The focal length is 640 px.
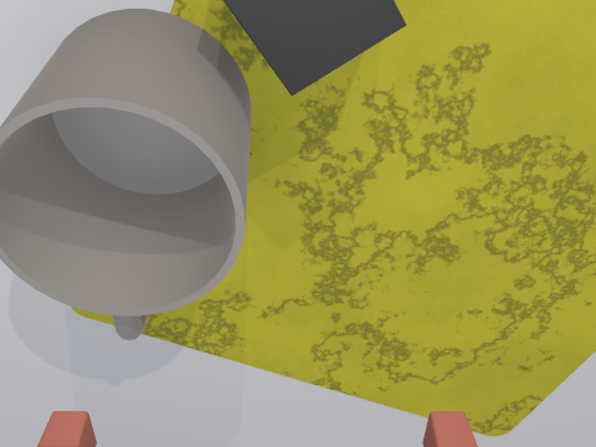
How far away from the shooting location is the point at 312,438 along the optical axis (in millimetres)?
405

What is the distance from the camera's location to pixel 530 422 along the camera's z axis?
0.402 meters

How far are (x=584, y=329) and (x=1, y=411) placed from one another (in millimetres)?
338

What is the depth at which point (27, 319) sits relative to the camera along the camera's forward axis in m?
0.338

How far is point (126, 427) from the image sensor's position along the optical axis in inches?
15.48

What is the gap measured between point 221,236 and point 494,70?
0.427ft

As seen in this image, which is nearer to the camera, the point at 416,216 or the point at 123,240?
the point at 123,240

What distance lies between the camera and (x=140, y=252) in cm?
25.5

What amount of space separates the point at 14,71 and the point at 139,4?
60mm

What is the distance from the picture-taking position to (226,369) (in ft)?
1.198

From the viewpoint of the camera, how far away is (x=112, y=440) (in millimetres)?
400

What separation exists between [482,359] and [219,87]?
0.754 feet

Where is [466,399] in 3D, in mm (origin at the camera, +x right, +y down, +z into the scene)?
(100, 105, 386)

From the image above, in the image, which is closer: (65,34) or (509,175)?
(65,34)

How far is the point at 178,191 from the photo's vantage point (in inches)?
11.34

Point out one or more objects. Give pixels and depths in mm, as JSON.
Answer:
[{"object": "mug", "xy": [122, 173], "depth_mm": 281}]

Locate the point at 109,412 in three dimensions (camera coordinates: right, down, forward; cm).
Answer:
(-11.3, 11.3, 38.4)
